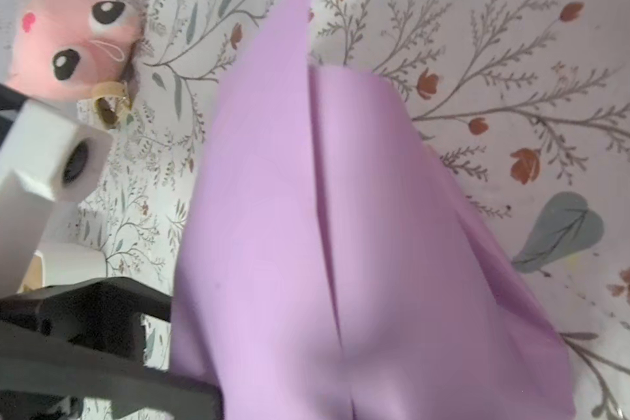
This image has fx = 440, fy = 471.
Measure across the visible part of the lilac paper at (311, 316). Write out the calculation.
Physical size ≈ 13.8 cm
Edges: (174, 307), (555, 332)
Size in the image = √((555 - 174)² + (332 - 307)²) = 382 px
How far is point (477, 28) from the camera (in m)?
0.166
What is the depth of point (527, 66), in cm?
15.2
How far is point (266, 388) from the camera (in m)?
0.132
